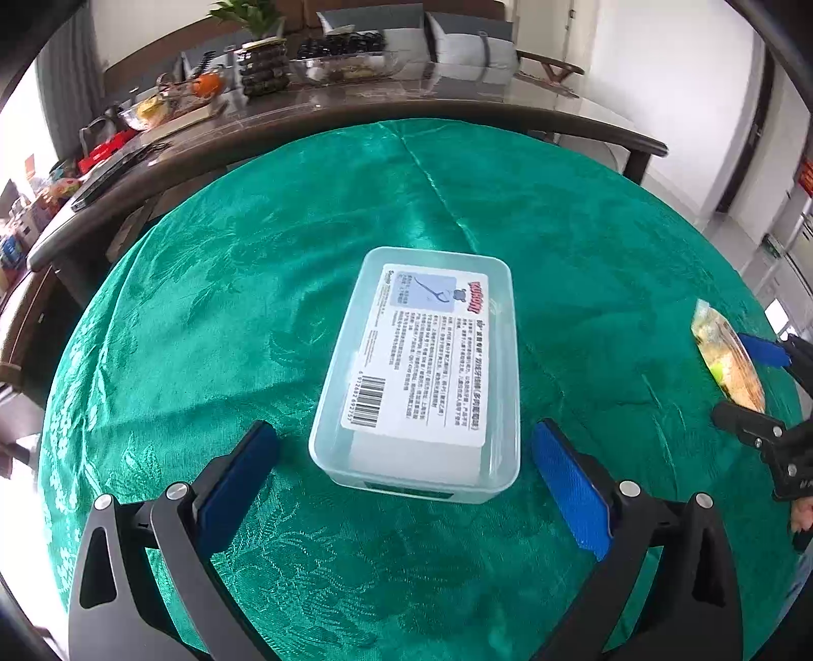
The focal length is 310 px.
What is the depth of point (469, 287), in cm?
11.4
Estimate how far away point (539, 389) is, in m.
0.12
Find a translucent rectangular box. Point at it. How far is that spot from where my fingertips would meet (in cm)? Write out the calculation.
Where the fingertips would meet: at (405, 422), depth ~ 13.1 cm
Translucent rectangular box: at (419, 409), depth ~ 8.7 cm
Ahead = object depth - fingertip depth = 8.7 - 13.1 = -4.4 cm
Right of the fingertips ~ 0.4 cm
Down from the fingertips ~ -1.5 cm
Total distance = sqrt(ahead**2 + right**2 + down**2) = sqrt((-4.4)**2 + 0.4**2 + (-1.5)**2) = 4.7 cm
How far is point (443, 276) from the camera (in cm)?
11.7
